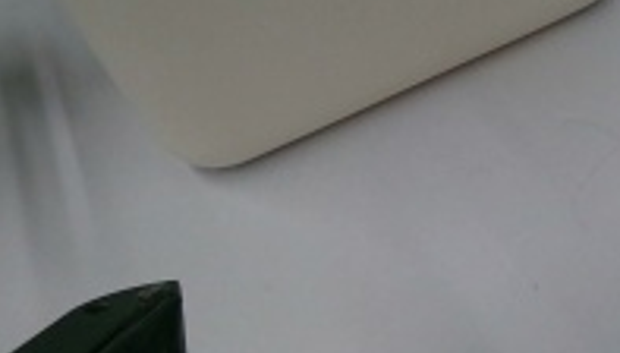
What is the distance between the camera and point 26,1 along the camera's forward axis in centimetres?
48.8

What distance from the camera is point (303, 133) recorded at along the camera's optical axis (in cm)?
31.7

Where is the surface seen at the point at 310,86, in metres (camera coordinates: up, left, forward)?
(0.037, -0.001, 0.301)

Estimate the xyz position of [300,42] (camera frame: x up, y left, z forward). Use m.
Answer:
(0.053, 0.002, 0.285)

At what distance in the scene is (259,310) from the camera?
0.883ft

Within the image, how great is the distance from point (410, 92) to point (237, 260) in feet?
0.377

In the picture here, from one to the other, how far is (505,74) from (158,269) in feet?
0.587

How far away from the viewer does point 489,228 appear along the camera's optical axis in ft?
0.864

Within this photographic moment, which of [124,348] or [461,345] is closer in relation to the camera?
[124,348]

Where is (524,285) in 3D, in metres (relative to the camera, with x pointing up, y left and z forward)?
(-0.040, -0.078, 0.241)

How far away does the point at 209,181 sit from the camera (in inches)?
12.92

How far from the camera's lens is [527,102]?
306 mm

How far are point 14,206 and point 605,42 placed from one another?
0.291 meters

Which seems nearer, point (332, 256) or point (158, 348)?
point (158, 348)

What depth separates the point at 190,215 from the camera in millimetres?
316

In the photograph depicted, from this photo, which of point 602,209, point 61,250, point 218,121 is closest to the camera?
point 602,209

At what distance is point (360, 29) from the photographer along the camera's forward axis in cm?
29.0

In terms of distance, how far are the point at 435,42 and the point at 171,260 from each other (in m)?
0.147

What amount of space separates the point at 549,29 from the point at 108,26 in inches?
7.93

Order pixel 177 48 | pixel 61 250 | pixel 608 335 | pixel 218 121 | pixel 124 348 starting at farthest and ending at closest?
pixel 61 250
pixel 218 121
pixel 177 48
pixel 608 335
pixel 124 348

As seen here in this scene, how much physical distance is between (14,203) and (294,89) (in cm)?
15.0

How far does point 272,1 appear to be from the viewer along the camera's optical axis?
0.888 ft

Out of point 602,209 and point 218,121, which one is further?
point 218,121
